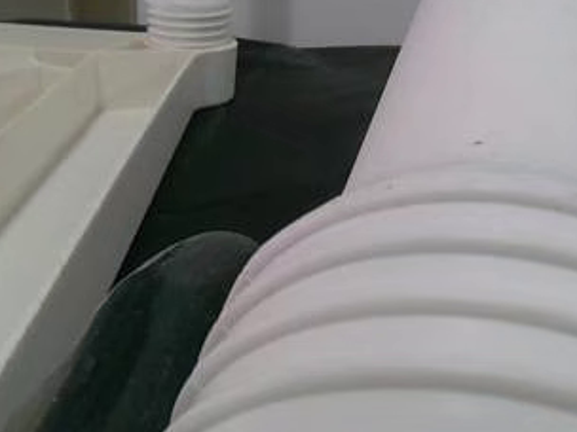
By my estimate, point 128,252 is 27.4 centimetres from the camera.
The z-distance from the camera to point 521,319 is 6.0 centimetres.
Of the two, point 114,425 and point 319,8, the one nearest the camera is point 114,425.
Between point 371,307 and point 10,78, the one lying at greater depth is point 10,78.
